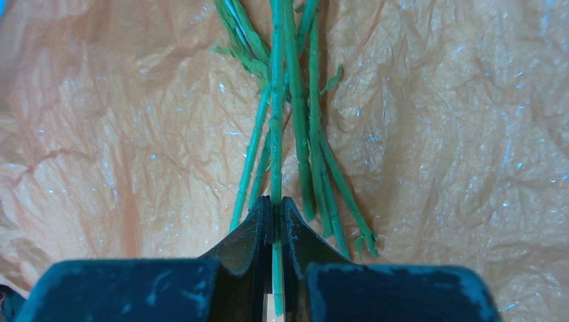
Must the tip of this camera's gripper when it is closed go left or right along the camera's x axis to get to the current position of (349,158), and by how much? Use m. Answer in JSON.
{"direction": "right", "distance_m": 0.036}

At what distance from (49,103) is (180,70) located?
0.438ft

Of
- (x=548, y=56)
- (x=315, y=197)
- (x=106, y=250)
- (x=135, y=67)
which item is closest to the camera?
(x=548, y=56)

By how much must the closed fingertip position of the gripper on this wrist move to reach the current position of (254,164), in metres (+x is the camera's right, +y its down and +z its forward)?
(-0.013, -0.020, 0.017)

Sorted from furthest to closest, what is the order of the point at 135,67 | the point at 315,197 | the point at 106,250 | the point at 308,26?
the point at 106,250 → the point at 135,67 → the point at 315,197 → the point at 308,26

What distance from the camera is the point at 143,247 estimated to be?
0.214 meters

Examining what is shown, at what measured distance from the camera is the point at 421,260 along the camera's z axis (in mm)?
136

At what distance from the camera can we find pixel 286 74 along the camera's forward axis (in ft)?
0.457

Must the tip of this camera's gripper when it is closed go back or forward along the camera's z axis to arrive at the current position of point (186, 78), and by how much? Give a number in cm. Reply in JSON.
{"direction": "forward", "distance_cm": 2.3}

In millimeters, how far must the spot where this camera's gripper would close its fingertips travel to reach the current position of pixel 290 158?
25

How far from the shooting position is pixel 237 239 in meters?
0.089

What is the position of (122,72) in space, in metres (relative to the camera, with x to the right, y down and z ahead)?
(-0.108, -0.060, 0.191)

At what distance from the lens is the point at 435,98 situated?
4.75 inches

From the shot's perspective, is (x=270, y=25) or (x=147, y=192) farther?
(x=147, y=192)

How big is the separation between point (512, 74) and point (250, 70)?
11.1 centimetres

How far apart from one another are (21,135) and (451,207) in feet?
1.057

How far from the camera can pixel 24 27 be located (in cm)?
22.9

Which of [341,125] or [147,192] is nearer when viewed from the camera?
[341,125]

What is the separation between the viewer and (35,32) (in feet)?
0.737

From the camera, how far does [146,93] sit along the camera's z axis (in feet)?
0.610

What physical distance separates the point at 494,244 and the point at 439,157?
43 mm

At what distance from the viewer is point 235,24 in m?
0.148

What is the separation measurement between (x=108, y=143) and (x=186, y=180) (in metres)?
0.071

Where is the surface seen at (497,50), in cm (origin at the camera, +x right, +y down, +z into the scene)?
(7.9, -4.2, 10.6)

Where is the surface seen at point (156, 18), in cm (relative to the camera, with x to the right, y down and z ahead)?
(-7.8, -8.8, 17.4)

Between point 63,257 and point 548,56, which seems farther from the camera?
point 63,257

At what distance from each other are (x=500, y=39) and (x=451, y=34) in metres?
0.016
